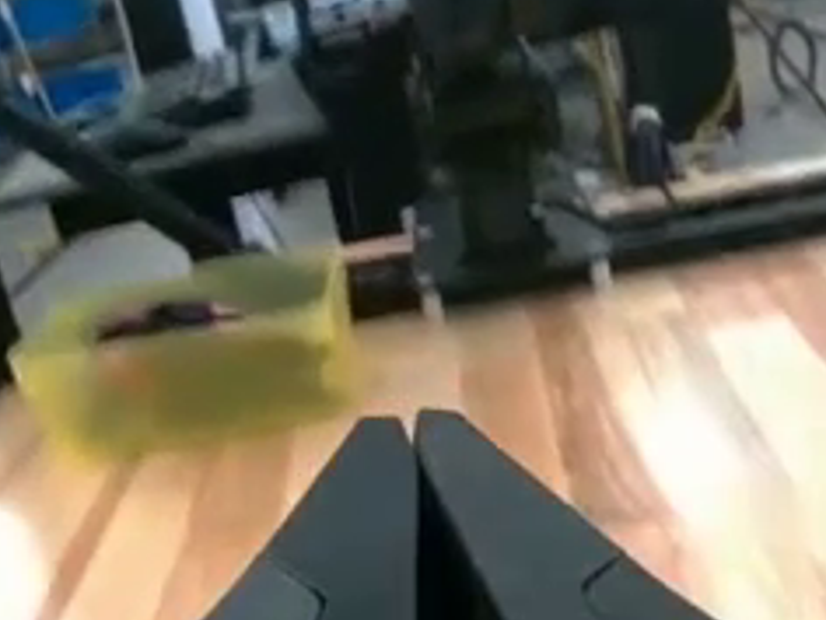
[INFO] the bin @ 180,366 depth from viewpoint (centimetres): 60.8
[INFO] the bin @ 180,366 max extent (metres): 0.187
